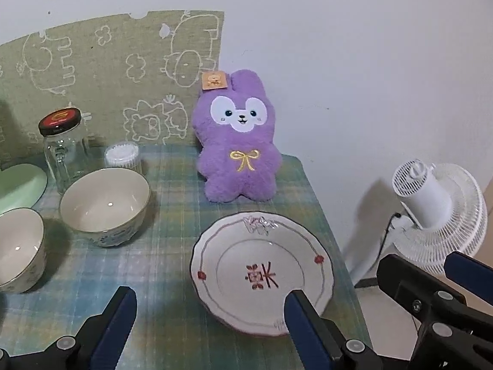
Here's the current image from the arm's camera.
Input: left or right: which way does the black lid go to reach the purple plush rabbit?
(A) left
(B) right
Output: (B)
Input: Does the width of the purple plush rabbit fall short of 0.17 m?
(A) Yes
(B) No
Output: (A)
Input: When the red character is moved to the black lid, is the motion up or down in the image?
(A) up
(B) down
Output: (A)
